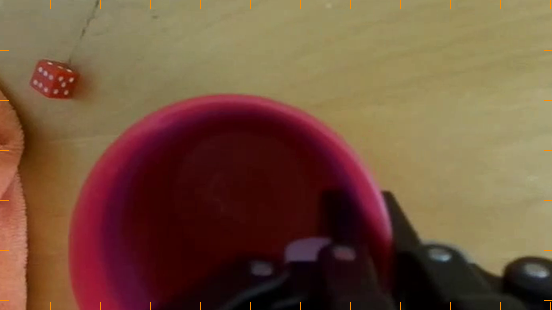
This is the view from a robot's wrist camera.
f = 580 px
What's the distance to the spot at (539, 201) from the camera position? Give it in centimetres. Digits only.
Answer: 21.7
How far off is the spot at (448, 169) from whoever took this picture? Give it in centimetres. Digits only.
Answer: 23.0
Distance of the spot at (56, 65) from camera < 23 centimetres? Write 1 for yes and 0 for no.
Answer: 0
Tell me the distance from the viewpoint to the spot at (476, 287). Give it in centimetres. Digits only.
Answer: 11.7
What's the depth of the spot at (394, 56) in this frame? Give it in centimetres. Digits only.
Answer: 23.7
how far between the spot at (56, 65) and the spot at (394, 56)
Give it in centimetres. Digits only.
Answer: 17.3
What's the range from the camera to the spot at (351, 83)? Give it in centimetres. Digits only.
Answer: 24.5
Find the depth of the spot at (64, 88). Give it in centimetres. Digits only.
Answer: 30.1
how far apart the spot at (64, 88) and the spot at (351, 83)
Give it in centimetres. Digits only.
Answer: 15.3
